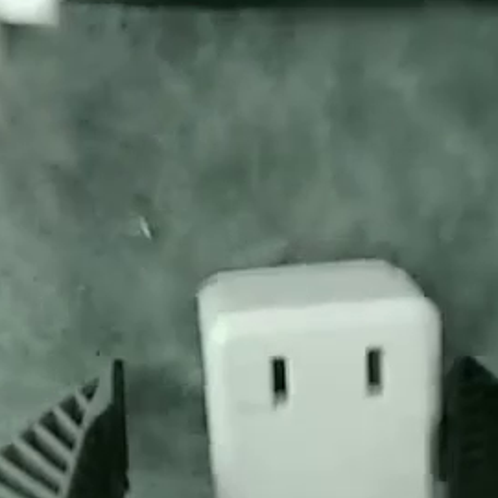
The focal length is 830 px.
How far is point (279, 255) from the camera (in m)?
0.12
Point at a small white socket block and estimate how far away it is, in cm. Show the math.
Location: (321, 353)
Edges: (213, 467), (434, 449)
Size in the image = sqrt((434 - 213)**2 + (467 - 449)**2) = 222 px
Actual size ~ 2.9 cm
Distance from the camera = focal length * actual size / size in the image = 830 * 2.9 / 222 = 10.8 cm
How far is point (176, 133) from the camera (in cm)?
11.7
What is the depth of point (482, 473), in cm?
9.2
